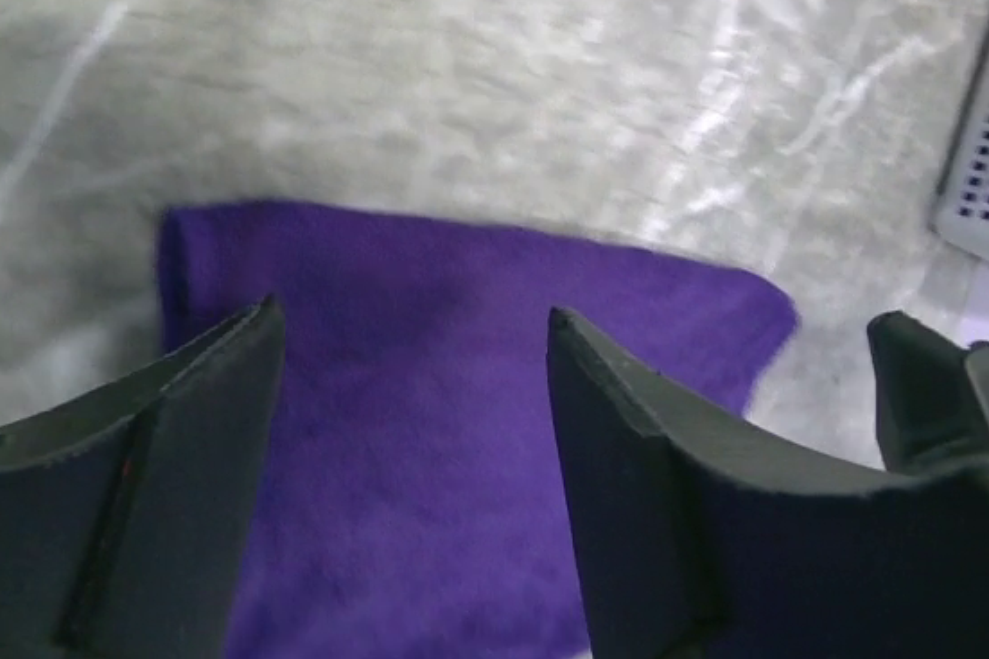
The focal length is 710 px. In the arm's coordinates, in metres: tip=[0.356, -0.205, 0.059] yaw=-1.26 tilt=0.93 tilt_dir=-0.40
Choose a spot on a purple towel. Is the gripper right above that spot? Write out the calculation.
Purple towel: at (410, 541)
Spot straight below the gripper: (316, 278)
Offset right in the image ≈ 0.031 m
Offset up in the image ≈ -0.092 m
Image right, in the arm's axes = (cos(yaw), sin(yaw)) = (cos(-1.26), sin(-1.26)) = (0.306, -0.952)
Image up, in the arm's axes = (-sin(yaw), cos(yaw)) = (0.952, 0.306)
Move = offset right × image right + offset up × image up = 0.031 × (0.306, -0.952) + (-0.092) × (0.952, 0.306) = (-0.078, -0.058) m
Target = tip + move = (0.356, -0.205) + (-0.078, -0.058) = (0.278, -0.263) m
Distance to move = √((-0.078)² + (-0.058)²) = 0.097 m
Lined up (within 0.02 m)? 0.097 ≥ 0.02, so no
